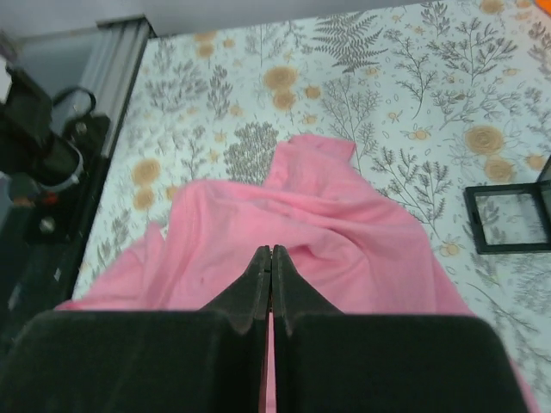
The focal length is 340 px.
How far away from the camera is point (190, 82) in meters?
0.494

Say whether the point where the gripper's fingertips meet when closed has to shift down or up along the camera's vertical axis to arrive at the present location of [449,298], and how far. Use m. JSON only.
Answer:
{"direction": "down", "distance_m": 0.059}

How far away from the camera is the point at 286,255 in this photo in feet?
0.429

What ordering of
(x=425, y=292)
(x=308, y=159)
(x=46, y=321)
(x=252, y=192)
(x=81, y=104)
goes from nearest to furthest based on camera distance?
(x=46, y=321), (x=425, y=292), (x=252, y=192), (x=308, y=159), (x=81, y=104)

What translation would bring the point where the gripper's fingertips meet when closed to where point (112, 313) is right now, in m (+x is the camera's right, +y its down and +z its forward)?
(-0.015, -0.009, -0.115)

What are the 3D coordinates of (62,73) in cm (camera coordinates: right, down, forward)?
(-36.1, -23.2, 56.6)

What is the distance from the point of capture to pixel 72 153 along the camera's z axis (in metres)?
0.430

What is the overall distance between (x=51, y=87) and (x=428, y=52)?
58.5 centimetres

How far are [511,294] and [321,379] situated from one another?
0.346 metres

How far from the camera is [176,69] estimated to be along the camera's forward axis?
512mm

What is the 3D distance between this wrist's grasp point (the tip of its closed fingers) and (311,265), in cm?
18.2

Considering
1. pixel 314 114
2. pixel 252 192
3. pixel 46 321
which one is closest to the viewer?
pixel 46 321

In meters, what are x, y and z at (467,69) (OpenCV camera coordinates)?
(0.238, -0.175, 0.415)

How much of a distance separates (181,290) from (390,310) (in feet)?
0.625

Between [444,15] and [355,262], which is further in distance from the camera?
[444,15]

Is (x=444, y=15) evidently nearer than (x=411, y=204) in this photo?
No

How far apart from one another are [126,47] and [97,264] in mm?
380

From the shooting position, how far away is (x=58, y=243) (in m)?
0.413

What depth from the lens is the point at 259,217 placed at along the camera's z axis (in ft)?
0.937

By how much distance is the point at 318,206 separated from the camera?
1.066 ft

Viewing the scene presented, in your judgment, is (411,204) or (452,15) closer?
(411,204)

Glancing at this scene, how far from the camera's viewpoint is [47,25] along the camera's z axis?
0.601m

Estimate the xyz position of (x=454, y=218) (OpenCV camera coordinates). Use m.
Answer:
(0.180, 0.008, 0.339)

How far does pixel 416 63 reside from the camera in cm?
43.4

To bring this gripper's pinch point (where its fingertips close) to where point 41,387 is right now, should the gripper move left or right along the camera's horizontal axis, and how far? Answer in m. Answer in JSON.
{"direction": "left", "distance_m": 0.019}

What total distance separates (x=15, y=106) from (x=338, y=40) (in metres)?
0.403

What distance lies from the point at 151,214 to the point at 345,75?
0.307 m
